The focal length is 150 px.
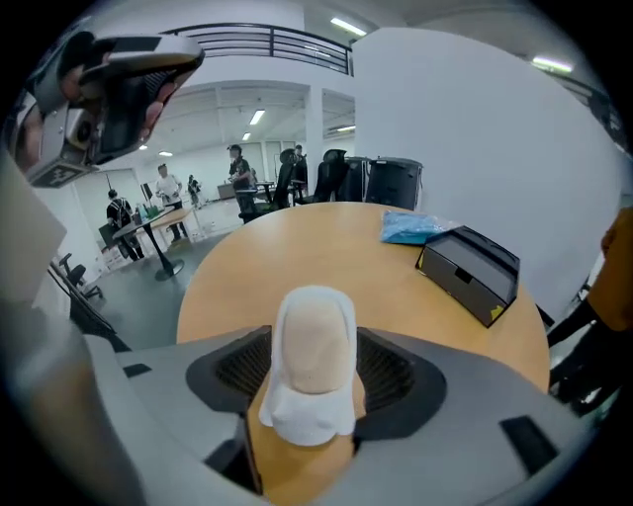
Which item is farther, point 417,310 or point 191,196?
point 191,196

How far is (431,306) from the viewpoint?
214 millimetres

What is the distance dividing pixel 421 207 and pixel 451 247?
193.3cm

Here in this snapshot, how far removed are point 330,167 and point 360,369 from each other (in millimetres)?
1799

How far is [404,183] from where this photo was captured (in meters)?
1.440

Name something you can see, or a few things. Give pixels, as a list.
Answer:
- soap (311, 335)
- black box (470, 267)

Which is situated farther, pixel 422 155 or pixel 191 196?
pixel 191 196

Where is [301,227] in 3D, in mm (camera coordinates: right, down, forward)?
(-53, -83, 493)

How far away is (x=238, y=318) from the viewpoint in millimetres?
202

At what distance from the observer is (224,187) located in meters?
4.460

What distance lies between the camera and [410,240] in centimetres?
39.1

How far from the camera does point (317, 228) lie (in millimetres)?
485

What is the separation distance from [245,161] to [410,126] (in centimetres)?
273.7

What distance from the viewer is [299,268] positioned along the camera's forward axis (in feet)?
1.017

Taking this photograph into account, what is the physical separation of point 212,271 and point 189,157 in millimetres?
6033

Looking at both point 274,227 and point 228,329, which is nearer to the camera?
point 228,329

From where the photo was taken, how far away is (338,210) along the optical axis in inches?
26.01

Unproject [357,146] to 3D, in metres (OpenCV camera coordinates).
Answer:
(0.720, -1.882, 2.287)
